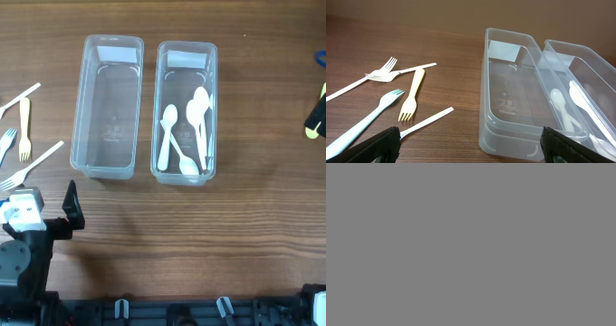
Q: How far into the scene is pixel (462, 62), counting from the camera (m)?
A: about 0.432m
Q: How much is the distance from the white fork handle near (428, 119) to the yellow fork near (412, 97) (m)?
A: about 0.063m
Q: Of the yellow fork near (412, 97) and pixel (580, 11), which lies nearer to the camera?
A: the yellow fork near (412, 97)
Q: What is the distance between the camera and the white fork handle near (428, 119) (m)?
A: about 0.271m
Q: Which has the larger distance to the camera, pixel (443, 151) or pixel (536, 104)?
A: pixel (536, 104)
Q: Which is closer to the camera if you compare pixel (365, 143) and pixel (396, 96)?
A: pixel (365, 143)
